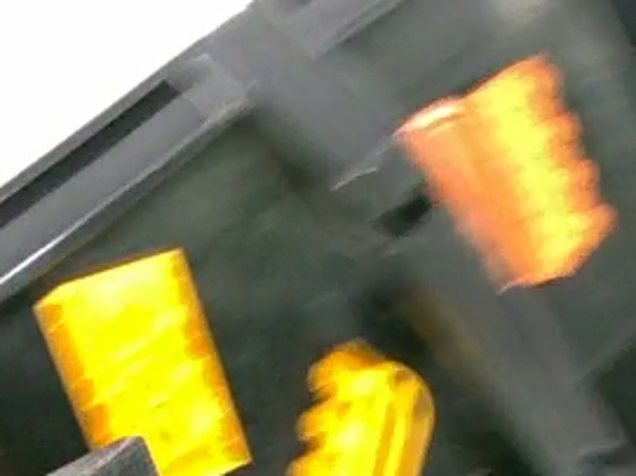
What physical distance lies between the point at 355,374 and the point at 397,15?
111 millimetres

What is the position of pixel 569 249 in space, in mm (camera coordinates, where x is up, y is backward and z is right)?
(-4, -297, 83)

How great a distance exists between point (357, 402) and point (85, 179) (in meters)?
0.100

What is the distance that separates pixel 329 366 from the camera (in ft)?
0.935

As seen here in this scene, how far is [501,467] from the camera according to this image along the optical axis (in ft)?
0.991

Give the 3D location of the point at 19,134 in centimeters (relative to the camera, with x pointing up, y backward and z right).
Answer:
(2.7, -26.3, -7.9)

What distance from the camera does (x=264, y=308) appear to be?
0.938 ft

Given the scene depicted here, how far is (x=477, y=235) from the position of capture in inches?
8.78

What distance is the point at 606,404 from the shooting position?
0.303m

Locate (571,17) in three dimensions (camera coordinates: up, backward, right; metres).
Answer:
(0.072, -0.304, 0.084)

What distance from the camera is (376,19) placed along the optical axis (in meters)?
0.248

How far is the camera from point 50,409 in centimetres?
26.6

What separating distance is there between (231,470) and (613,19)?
0.183m

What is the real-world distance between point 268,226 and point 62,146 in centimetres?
6.9

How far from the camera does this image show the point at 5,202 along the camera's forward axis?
0.233 m

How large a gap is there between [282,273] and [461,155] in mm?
65

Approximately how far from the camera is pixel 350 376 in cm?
27.4

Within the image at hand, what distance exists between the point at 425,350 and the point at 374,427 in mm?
34
